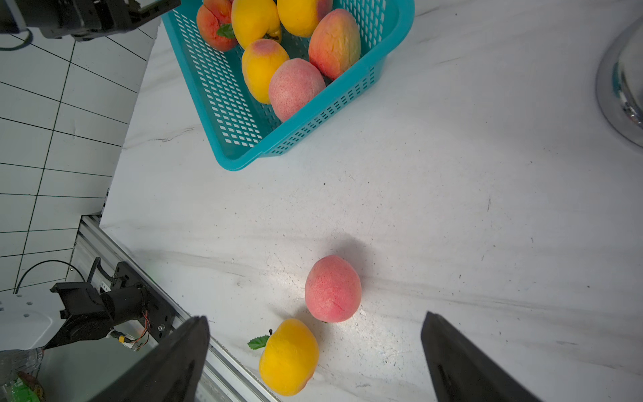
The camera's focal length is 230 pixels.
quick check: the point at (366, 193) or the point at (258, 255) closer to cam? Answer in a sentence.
Between the point at (366, 193) and the point at (258, 255), the one closer to the camera is the point at (366, 193).
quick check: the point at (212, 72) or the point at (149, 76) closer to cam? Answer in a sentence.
Between the point at (212, 72) and the point at (149, 76), the one closer to the camera is the point at (212, 72).
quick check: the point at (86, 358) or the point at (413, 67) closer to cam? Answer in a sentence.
Between the point at (86, 358) and the point at (413, 67), the one closer to the camera is the point at (413, 67).
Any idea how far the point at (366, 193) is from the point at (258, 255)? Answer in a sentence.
The real-world distance between the point at (366, 193) and the point at (258, 255) is approximately 20.2 cm.
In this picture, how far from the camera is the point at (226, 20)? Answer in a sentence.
Relative to the camera, the point at (226, 20) sits at a depth of 36.1 cm.
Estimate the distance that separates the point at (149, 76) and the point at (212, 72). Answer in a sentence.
The distance separating the point at (149, 76) and the point at (212, 72) is roughly 27.9 cm.
